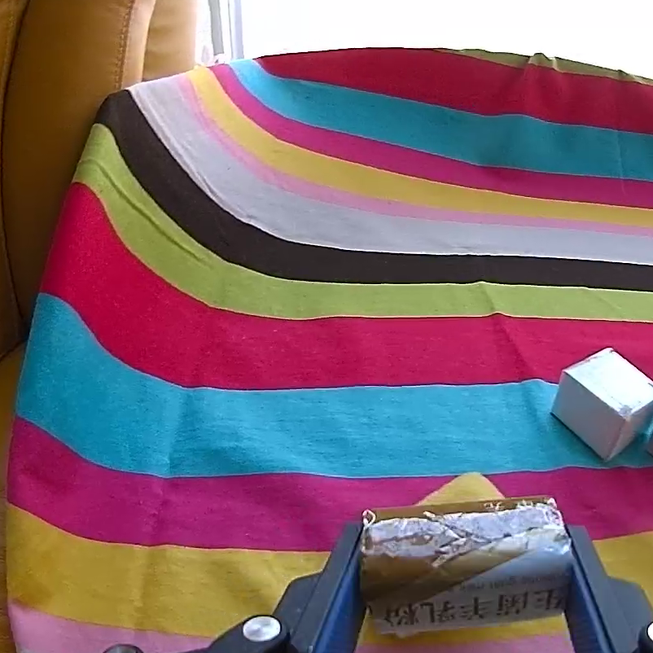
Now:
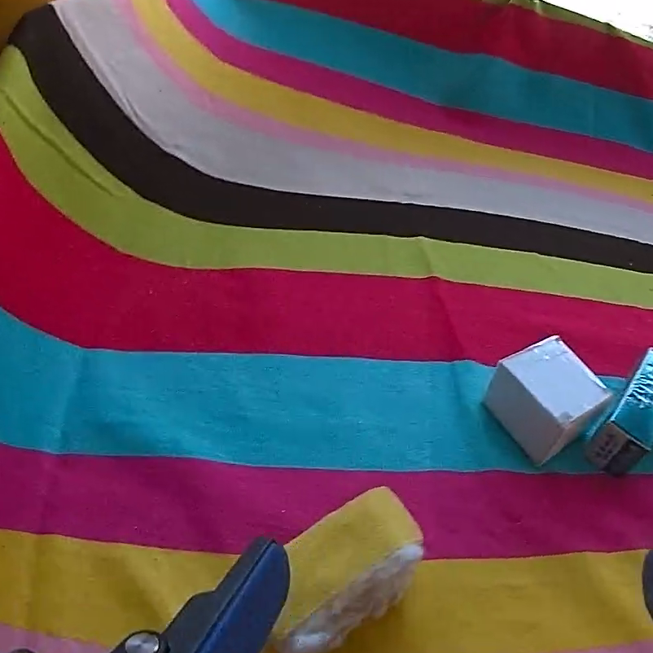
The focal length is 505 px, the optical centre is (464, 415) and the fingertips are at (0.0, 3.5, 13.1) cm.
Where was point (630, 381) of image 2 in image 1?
out of view
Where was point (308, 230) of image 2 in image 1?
[381, 283]
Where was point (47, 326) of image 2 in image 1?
[151, 369]
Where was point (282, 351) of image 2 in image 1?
[372, 383]
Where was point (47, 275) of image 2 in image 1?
[148, 326]
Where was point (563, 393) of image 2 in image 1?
[621, 391]
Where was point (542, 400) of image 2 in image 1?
[602, 397]
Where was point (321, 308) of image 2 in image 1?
[402, 347]
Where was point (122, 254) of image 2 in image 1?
[215, 309]
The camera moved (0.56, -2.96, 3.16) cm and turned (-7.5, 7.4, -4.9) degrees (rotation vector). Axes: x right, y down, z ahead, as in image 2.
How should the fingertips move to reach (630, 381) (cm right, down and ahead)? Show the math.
Same point in image 1: out of view, so can't triangulate
Estimated depth ≈ 25.0 cm
Right of the camera ≈ 8.6 cm
Down from the camera ≈ -1.7 cm
Offset = (right, down, depth) - fingertips = (8.6, -1.7, 25.0) - (0.0, 3.5, 13.1) = (8.6, -5.2, 11.9) cm
Between the fingers? no
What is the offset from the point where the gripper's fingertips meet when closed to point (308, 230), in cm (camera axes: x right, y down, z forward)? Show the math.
Same point in image 1: (381, 283)
Lens distortion: too large to triangulate
Estimated depth ≈ 30.2 cm
Right of the camera ≈ -10.2 cm
Down from the camera ≈ -12.0 cm
Offset = (right, down, depth) - fingertips = (-10.2, -12.0, 30.2) - (0.0, 3.5, 13.1) = (-10.2, -15.5, 17.1) cm
Between the fingers? no
